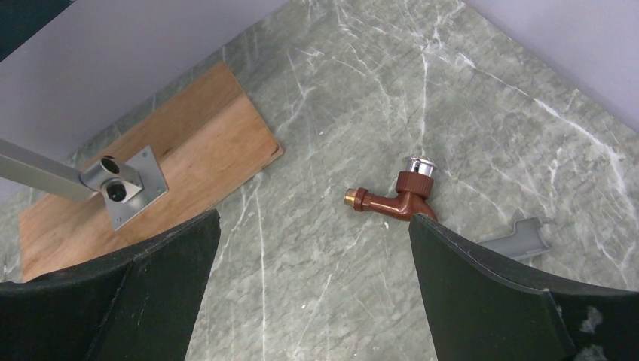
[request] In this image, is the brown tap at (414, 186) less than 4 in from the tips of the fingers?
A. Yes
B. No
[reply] B
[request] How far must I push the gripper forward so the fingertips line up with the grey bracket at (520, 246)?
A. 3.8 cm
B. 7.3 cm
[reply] B
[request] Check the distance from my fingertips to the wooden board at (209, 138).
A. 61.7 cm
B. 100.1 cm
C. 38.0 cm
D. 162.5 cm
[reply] C
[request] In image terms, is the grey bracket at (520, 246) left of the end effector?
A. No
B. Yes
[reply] A
